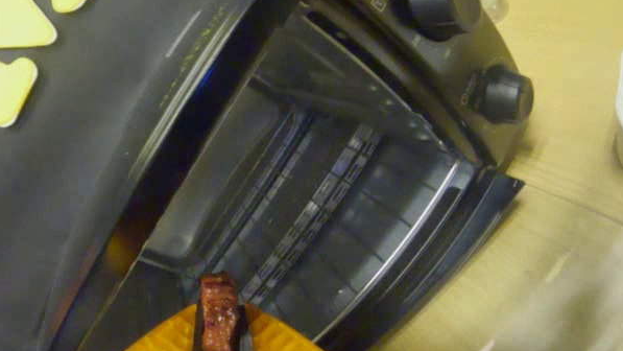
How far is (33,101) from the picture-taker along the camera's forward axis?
341 millimetres

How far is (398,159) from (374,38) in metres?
0.127

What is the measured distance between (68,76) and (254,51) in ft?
1.380

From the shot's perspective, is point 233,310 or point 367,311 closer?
point 233,310

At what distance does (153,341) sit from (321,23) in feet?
0.473

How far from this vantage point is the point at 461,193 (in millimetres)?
190

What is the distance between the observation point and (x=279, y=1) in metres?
0.102

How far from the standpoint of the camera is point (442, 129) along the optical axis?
165 mm

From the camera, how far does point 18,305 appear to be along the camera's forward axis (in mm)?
385

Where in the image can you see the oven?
(336, 140)

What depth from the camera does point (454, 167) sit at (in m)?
0.196

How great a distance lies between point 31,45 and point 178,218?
1.221ft

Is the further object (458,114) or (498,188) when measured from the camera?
(498,188)

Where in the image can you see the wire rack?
(317, 211)

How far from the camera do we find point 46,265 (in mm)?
399

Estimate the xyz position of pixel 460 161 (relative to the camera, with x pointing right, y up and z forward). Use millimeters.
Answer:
(94, 10, 194)

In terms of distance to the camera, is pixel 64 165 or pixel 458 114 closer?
pixel 458 114

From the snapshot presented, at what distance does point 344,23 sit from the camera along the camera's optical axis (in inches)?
4.55

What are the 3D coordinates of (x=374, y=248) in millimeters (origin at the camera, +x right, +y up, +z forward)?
(45, -55, 222)

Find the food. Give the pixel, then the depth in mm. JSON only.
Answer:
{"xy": [219, 328], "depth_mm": 101}
